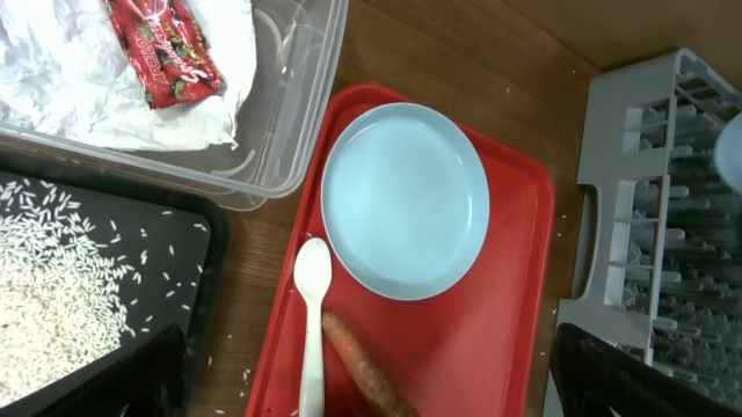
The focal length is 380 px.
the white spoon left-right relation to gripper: left
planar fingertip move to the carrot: right: 1.3 centimeters, down: 21.3 centimeters
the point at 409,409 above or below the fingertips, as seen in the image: below
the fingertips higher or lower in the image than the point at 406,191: lower
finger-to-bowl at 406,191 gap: 28.4 centimeters
